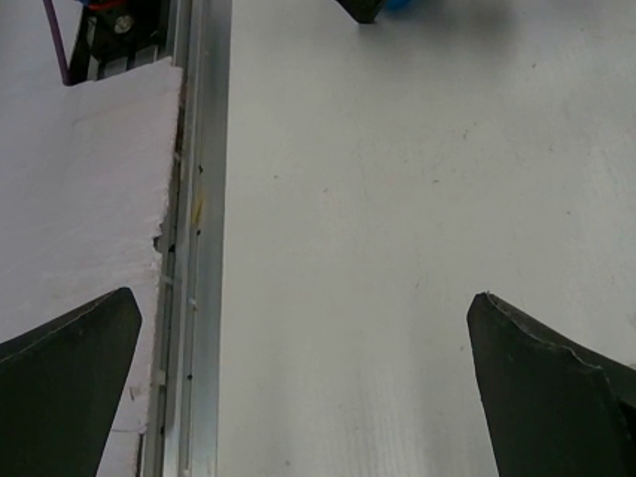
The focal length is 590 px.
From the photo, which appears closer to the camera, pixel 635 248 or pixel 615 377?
pixel 615 377

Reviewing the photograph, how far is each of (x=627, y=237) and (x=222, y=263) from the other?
22.3 centimetres

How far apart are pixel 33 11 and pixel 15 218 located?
256mm

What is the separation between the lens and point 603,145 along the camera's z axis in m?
0.296

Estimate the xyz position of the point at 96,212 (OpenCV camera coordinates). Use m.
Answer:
(-0.158, -0.019, 0.416)

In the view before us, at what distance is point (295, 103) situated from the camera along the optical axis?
0.390 metres

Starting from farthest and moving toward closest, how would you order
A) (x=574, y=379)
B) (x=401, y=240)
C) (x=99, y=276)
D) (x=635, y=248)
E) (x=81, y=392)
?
1. (x=99, y=276)
2. (x=401, y=240)
3. (x=635, y=248)
4. (x=81, y=392)
5. (x=574, y=379)

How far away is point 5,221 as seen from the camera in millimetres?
456

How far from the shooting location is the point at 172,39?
473mm

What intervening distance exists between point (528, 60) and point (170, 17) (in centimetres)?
29.7

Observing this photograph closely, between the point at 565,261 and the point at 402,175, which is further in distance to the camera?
the point at 402,175

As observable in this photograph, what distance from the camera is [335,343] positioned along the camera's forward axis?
306 mm

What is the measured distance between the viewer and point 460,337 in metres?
0.283

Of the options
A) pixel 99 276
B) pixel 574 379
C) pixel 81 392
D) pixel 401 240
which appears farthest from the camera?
pixel 99 276

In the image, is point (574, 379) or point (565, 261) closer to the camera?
point (574, 379)

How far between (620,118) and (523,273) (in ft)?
0.323

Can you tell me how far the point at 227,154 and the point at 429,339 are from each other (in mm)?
190

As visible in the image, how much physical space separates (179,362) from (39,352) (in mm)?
250

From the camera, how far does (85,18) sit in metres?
0.532

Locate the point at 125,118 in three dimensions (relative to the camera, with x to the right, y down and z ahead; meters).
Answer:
(-0.147, -0.092, 0.450)

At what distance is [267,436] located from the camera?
299mm

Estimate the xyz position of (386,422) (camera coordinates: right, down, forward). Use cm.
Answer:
(3.3, 8.8, 27.9)

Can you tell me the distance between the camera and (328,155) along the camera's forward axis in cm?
36.1
